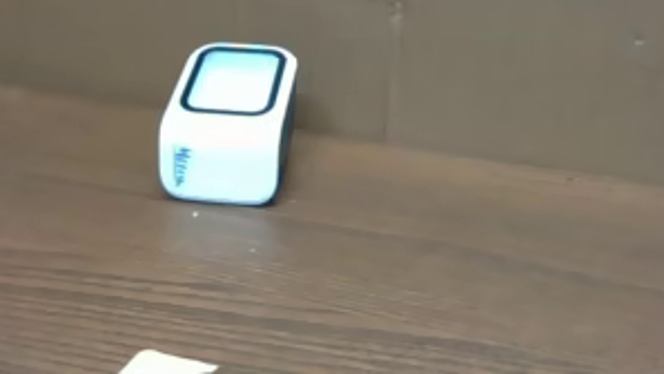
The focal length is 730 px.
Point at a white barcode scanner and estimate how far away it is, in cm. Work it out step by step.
Location: (226, 130)
Edges: (163, 116), (290, 129)
Size in the image = √((290 - 163)² + (129 - 116)²) = 128 px
True size ≈ 9.3 cm
Distance from the camera = focal length · true size / size in the image = 730 · 9.3 / 128 = 53.0 cm
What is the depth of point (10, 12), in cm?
74.4
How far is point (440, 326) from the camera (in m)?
0.409
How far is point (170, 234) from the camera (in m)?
0.496
